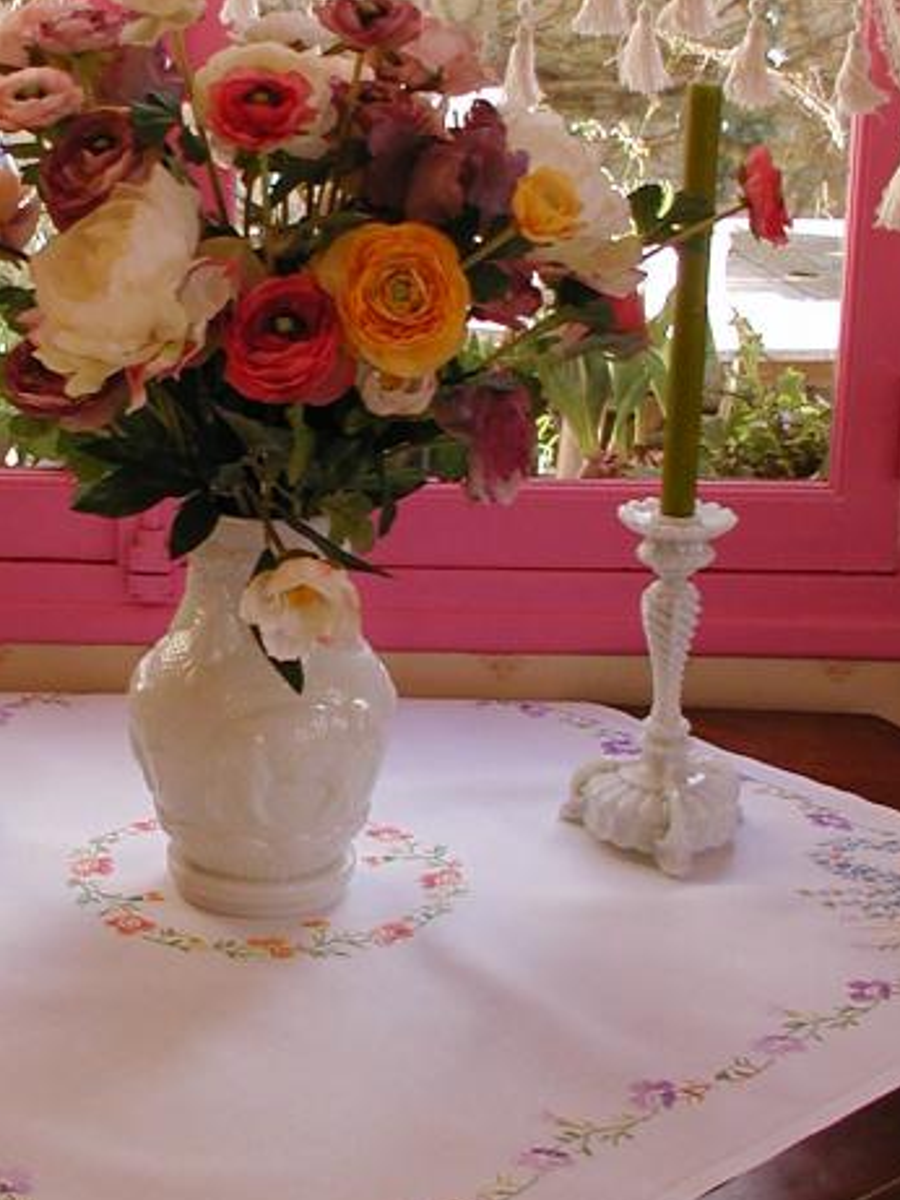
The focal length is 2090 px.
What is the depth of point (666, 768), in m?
1.442
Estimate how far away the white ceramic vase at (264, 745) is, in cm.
130.2
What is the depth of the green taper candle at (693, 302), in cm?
135.0
